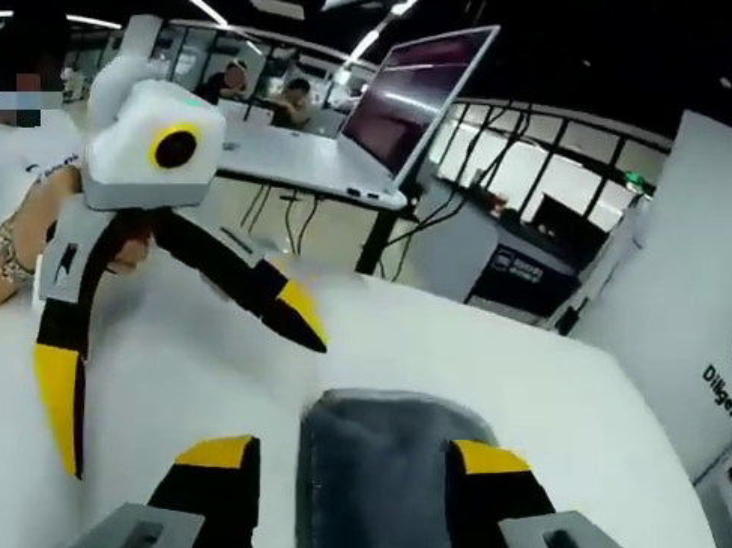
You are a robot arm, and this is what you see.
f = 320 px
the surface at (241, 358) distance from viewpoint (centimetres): 24.3
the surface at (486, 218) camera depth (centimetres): 198.2
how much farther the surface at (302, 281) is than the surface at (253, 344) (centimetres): 12.1
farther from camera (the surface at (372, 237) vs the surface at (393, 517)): surface at (372, 237)
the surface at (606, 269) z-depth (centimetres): 177.9
